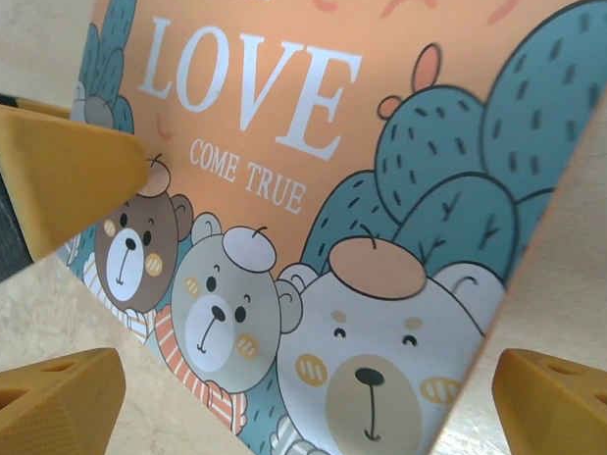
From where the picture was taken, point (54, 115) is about 19 cm away.
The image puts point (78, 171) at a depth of 10 cm.
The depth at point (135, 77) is 14 cm.
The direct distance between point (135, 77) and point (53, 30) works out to 28 cm.
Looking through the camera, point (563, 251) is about 12 cm away.
